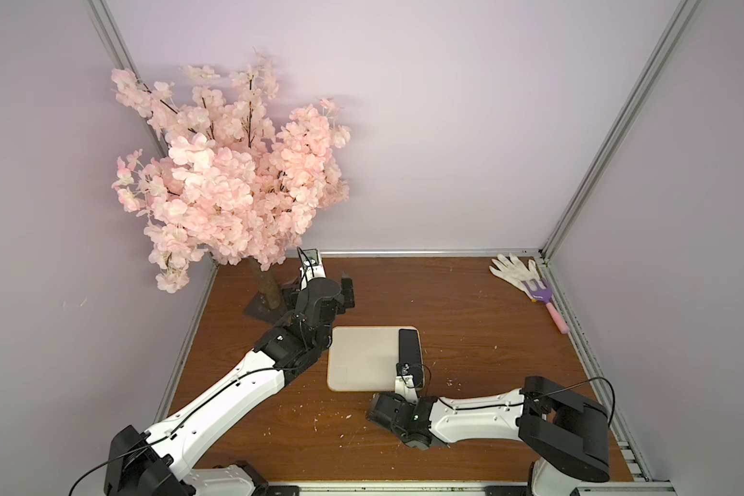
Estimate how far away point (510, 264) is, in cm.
120.3
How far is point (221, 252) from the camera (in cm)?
71.2
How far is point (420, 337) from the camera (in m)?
1.009
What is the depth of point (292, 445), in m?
0.840
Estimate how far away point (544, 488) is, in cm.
59.8
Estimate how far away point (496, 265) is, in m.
1.198
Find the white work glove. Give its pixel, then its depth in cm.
(511, 271), 117.9 cm
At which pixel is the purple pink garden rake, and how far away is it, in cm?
(543, 293), 111.1 cm
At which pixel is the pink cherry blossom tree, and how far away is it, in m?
(228, 169), 0.558 m
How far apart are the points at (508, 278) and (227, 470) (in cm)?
96.9
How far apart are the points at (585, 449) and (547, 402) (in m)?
0.076
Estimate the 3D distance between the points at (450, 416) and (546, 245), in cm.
91.2
